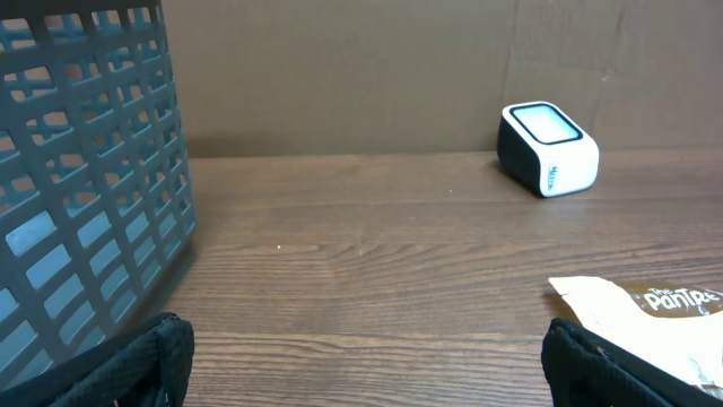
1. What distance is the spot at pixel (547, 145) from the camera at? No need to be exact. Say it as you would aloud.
eighteen inches
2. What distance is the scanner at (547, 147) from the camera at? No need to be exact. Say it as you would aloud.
eighteen inches
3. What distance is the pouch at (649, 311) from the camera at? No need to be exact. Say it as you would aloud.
ten inches
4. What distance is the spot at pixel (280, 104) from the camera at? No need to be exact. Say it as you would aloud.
twenty-four inches
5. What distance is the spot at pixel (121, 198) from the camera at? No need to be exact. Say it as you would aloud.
ten inches
